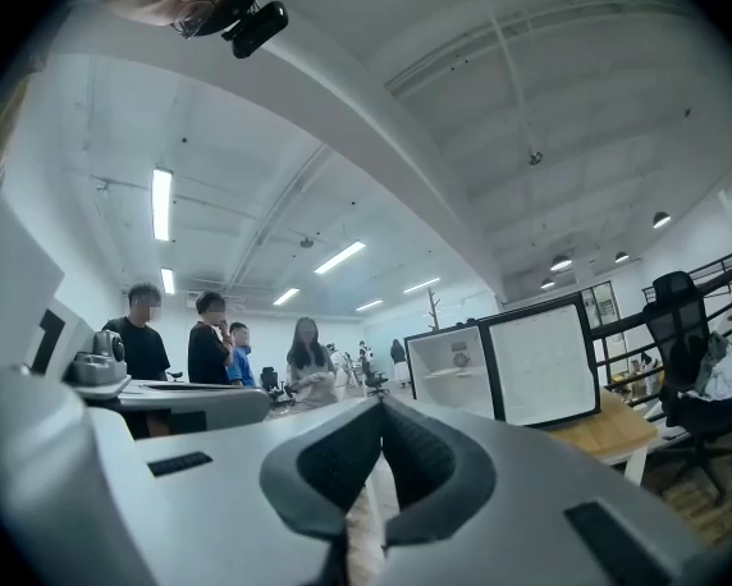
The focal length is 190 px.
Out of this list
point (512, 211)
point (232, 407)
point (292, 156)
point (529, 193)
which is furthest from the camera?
point (512, 211)

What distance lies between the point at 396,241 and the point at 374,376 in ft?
11.619

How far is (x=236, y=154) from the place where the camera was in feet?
5.606

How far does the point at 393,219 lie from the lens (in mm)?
3634

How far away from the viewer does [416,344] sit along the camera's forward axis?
944 mm

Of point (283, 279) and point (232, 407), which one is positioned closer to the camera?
point (232, 407)

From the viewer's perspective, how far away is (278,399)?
4.797 meters

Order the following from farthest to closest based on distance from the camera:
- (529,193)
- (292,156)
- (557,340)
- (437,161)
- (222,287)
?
(222,287)
(529,193)
(437,161)
(292,156)
(557,340)

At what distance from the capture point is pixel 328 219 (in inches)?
132.68

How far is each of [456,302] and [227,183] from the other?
5514mm

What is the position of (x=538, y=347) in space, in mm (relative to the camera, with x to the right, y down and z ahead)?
(591, 183, 504)

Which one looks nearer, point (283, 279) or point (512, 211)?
point (512, 211)

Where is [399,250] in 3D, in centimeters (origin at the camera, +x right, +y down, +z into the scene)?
(83.5, -107.5, 470.7)

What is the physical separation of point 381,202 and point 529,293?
14.817 feet

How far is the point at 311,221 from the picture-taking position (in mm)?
3332

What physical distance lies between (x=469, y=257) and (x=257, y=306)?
217.97 inches

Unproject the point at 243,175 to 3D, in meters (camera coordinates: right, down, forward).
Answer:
(-1.514, -1.441, 2.001)

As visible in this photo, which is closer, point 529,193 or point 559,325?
point 559,325

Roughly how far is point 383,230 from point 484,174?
2172 millimetres

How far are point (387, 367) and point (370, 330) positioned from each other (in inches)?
51.38

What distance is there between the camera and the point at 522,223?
3509 millimetres

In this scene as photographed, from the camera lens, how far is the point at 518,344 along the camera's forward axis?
54.7cm

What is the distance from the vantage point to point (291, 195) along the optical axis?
2458 millimetres
